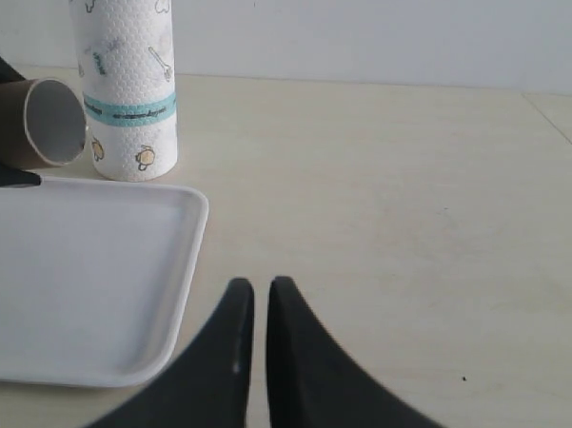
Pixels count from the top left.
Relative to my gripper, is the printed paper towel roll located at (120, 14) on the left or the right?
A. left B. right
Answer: A.
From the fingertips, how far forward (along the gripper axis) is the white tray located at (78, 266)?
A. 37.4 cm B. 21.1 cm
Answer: B.
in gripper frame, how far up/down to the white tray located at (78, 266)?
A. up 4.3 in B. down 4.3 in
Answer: B.
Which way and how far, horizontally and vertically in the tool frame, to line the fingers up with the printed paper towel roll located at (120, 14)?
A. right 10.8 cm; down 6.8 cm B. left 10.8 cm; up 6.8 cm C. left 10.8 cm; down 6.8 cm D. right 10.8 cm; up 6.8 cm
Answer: B.
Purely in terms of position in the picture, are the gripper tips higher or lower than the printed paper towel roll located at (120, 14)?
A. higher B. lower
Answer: B.
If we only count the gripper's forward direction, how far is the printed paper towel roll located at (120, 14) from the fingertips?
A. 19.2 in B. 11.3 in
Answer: B.
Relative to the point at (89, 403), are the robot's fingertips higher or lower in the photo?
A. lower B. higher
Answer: B.
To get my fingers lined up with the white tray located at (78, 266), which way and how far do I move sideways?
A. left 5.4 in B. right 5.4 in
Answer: A.
